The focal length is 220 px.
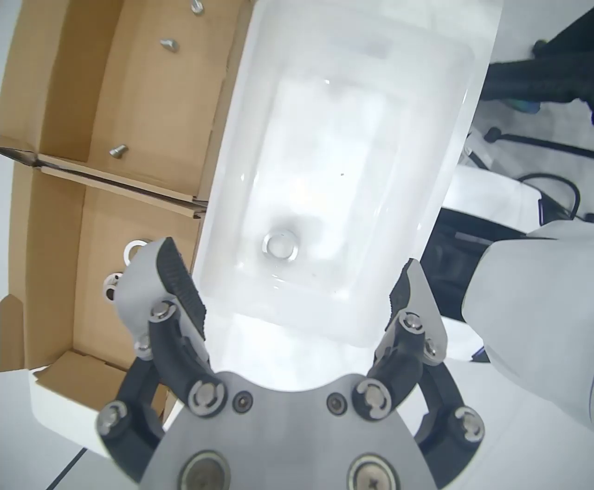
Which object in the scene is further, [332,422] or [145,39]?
[145,39]

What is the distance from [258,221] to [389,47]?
0.276 m

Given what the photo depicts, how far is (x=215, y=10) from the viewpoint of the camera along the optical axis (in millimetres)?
261

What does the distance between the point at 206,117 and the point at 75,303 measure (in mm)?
362

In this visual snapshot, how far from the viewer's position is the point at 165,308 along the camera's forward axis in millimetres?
79

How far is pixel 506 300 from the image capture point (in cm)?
26.9

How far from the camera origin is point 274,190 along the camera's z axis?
296 millimetres

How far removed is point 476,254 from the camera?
65.1 centimetres

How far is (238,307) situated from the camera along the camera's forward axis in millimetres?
325

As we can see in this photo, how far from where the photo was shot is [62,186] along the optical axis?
28.3 cm

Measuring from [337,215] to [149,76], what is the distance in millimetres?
313

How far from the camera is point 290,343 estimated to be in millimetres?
331

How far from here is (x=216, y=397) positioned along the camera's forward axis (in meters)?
0.057

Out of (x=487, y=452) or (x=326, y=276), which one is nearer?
(x=326, y=276)

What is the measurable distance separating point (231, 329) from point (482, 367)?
141.1 cm

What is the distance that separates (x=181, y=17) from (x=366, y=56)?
9.66 inches

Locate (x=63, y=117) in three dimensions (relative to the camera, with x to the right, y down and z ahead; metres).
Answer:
(-0.287, -0.166, 0.256)

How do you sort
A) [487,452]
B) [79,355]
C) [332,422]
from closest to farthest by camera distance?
[332,422]
[79,355]
[487,452]

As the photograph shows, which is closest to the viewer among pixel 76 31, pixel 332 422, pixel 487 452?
pixel 332 422

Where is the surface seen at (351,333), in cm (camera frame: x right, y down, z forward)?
(9.2, 12.5, 32.4)

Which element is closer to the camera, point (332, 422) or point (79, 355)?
point (332, 422)

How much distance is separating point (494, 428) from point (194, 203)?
1.939m

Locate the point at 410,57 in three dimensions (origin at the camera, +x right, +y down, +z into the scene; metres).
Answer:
(0.152, -0.239, 0.262)
